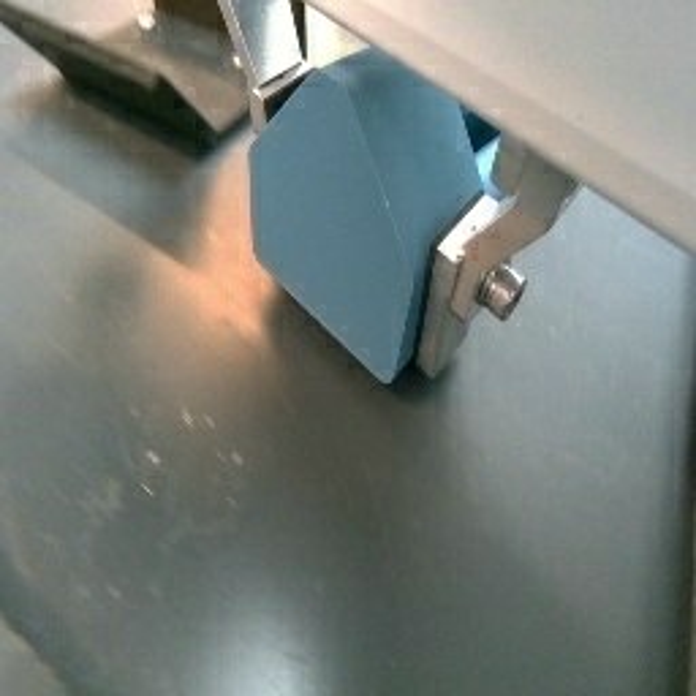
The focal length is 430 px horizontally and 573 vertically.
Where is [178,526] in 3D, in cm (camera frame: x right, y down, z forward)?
(-4.3, 3.5, 11.2)

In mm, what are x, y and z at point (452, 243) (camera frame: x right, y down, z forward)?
(30, -21, 112)

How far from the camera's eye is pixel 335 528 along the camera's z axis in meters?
0.113

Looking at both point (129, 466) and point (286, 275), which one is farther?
point (286, 275)

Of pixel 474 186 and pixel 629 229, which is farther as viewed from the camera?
pixel 629 229

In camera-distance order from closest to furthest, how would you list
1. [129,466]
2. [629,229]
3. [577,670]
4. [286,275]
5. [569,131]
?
[569,131] → [577,670] → [129,466] → [286,275] → [629,229]

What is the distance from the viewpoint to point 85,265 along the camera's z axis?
16.3 centimetres

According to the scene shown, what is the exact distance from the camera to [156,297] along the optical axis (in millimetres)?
155

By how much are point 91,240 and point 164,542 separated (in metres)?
0.108

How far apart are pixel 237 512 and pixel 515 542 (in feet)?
0.243

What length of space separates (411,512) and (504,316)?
0.154ft

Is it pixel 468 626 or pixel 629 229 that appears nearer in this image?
pixel 468 626

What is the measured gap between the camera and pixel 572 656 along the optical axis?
0.098 m

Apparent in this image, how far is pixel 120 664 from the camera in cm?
9.6

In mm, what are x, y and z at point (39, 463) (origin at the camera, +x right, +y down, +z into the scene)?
(-86, 25, 121)

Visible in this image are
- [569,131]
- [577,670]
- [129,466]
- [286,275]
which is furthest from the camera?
[286,275]

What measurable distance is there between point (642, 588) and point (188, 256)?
0.542ft

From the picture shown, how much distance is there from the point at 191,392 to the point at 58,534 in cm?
4.4

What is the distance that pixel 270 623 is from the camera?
0.101m

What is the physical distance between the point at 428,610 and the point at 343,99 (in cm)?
9.7

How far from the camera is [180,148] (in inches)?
8.16

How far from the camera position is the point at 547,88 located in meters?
0.065

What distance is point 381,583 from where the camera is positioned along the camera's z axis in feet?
0.347
